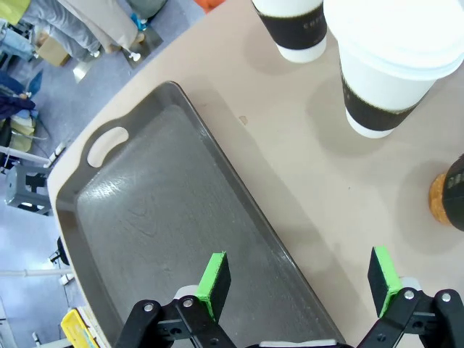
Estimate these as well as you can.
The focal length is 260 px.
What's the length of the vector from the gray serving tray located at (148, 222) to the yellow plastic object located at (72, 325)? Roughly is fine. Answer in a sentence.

As the crow flies, the gray serving tray located at (148, 222) to the yellow plastic object located at (72, 325) is 165 cm.

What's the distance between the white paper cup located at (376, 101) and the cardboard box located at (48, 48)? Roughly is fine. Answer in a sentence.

The white paper cup located at (376, 101) and the cardboard box located at (48, 48) sit about 266 cm from each other.

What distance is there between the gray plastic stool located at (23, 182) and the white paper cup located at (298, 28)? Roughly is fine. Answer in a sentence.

Measured in 3D, the distance from the gray plastic stool located at (23, 182) to the white paper cup located at (298, 28) is 199 cm.

